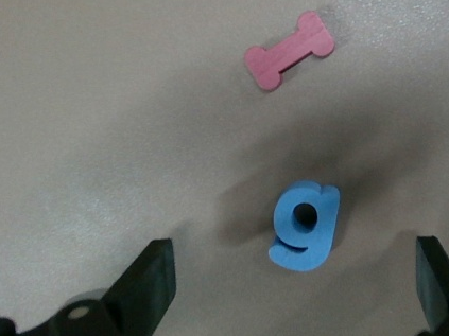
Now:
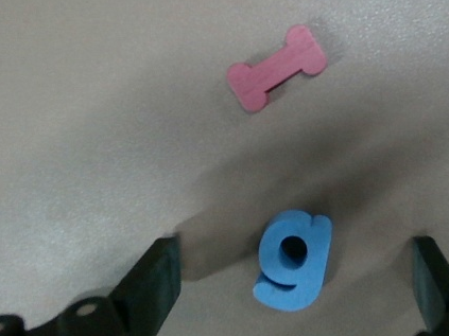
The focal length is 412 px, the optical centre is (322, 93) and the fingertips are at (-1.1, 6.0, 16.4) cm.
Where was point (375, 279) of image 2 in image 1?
[379, 255]
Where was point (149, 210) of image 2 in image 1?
[174, 181]
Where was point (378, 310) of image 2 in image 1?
[382, 283]
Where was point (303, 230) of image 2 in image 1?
[314, 198]
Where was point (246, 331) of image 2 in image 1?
[262, 291]
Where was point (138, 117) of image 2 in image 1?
[163, 97]
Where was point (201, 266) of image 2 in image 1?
[221, 232]
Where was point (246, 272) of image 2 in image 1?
[262, 237]
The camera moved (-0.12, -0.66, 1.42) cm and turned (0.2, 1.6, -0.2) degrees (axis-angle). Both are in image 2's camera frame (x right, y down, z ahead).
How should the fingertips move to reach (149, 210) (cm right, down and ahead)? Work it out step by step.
In image 1: (174, 181)
Lens distortion: small
With the camera's turn undone = (174, 181) rotated by (-0.2, -1.6, 0.2) degrees = (160, 183)
Parallax in y = 183 - 210 = -27 px
Pixels from centre = 183 - 93 = 90 px
Depth = (focal length * move down - pixels from centre * move ahead) / parallax = (412 * (-0.66) - 90 * 1.42) / (-27) = (-271.92 - 127.8) / (-27) = -399.72 / (-27) = 14.8 cm
Right of the camera = (x - centre x) * depth / focal length = (149 - 322) * 14.8 / 412 = -6.2 cm
Down from the camera = (y - centre y) * depth / focal length = (210 - 93) * 14.8 / 412 = 4.2 cm
Offset = (right, down, depth) - fingertips = (-6.2, 4.2, 14.8) - (-1.1, 6.0, 16.4) = (-5.1, -1.8, -1.6) cm
Is that point where the fingertips would close? no
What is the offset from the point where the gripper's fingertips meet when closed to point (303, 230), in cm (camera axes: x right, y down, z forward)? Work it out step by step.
In image 1: (314, 198)
Lens distortion: small
With the camera's turn undone = (314, 198) rotated by (-0.2, -1.6, 0.2) degrees = (302, 200)
Parallax in y = 200 - 230 = -30 px
Pixels from centre = 200 - 93 = 107 px
Depth = (focal length * move down - pixels from centre * move ahead) / parallax = (412 * (-0.66) - 107 * 1.42) / (-30) = (-271.92 - 151.94) / (-30) = -423.86 / (-30) = 14.1 cm
Right of the camera = (x - centre x) * depth / focal length = (303 - 322) * 14.1 / 412 = -0.7 cm
Down from the camera = (y - centre y) * depth / focal length = (230 - 93) * 14.1 / 412 = 4.7 cm
Offset = (right, down, depth) - fingertips = (-0.7, 4.7, 14.1) - (-1.1, 6.0, 16.4) = (0.4, -1.3, -2.3) cm
Is that point where the fingertips would close? maybe
